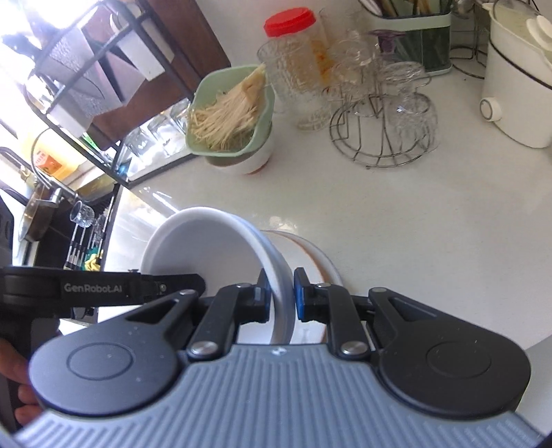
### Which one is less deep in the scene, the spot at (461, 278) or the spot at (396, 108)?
spot at (461, 278)

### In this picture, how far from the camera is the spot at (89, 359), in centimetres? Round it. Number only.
4

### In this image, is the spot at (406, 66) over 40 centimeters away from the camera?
No

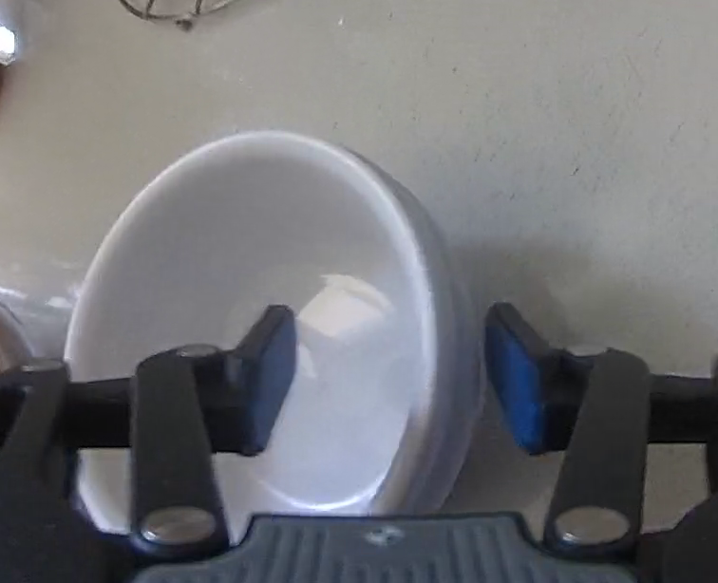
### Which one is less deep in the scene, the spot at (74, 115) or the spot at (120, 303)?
spot at (120, 303)

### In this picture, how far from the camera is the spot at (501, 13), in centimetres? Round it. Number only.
21

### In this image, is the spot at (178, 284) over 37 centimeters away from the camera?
No

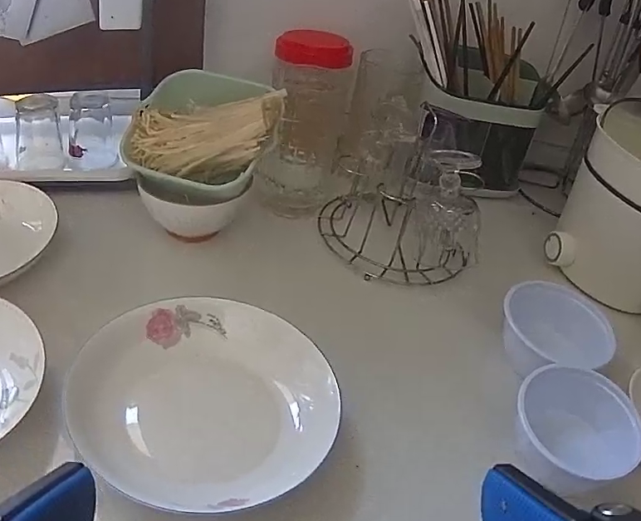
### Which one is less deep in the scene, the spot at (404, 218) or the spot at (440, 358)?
spot at (440, 358)

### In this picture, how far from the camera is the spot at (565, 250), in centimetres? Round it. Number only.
67

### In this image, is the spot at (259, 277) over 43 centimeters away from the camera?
Yes

